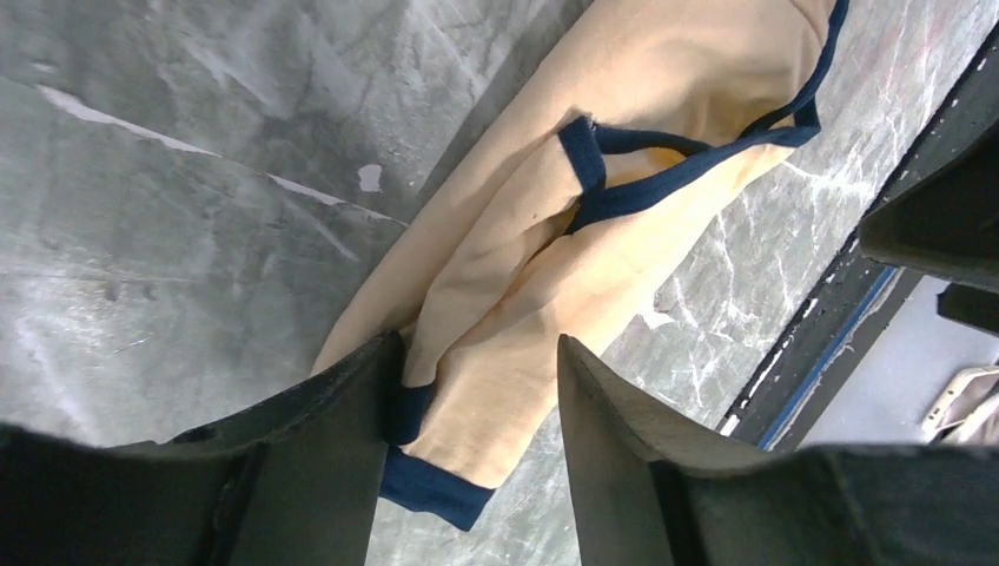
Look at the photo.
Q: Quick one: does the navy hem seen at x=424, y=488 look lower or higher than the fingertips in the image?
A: lower
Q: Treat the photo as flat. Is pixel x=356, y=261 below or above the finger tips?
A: above
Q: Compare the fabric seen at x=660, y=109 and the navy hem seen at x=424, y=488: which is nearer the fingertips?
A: navy hem
